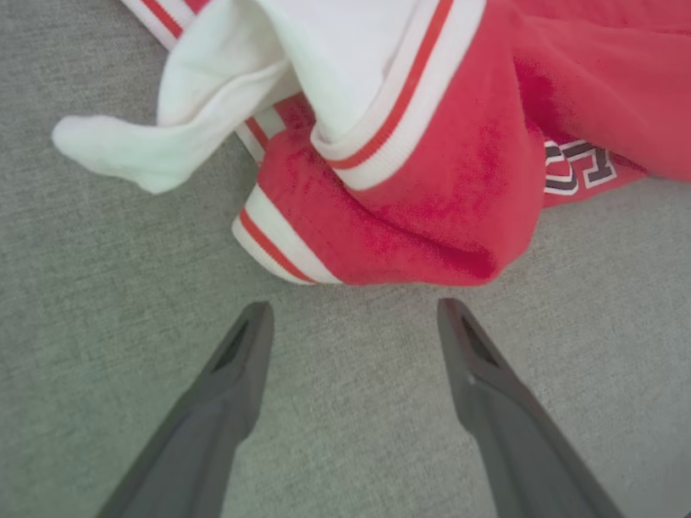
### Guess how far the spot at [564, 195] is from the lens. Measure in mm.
196

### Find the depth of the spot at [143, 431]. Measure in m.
0.144

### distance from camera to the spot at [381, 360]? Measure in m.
0.168

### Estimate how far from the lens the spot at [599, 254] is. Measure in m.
0.204

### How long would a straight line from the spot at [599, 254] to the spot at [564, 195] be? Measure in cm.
3.8

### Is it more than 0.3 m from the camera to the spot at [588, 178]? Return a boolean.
False

